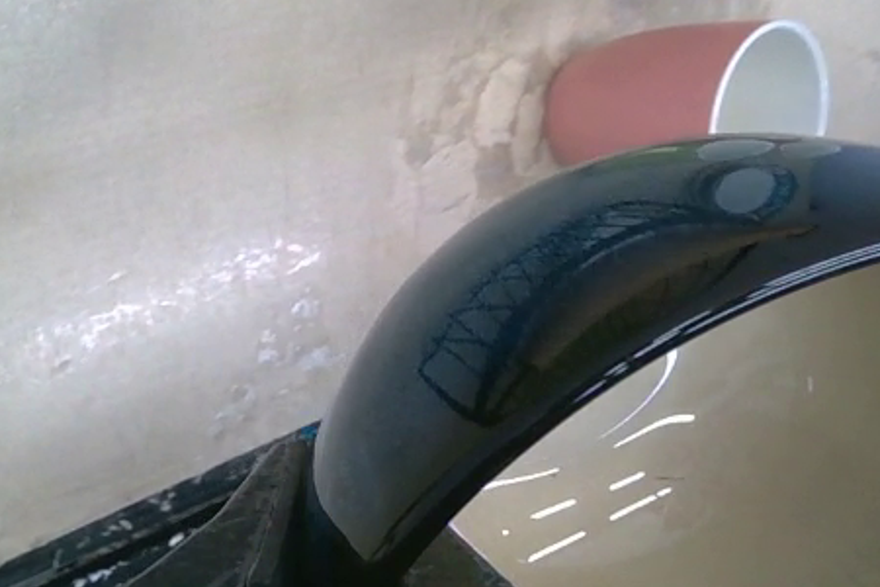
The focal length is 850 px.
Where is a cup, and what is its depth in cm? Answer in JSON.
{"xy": [675, 83], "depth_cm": 34.3}
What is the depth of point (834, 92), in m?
0.552
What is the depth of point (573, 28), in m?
0.410
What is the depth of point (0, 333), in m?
0.292
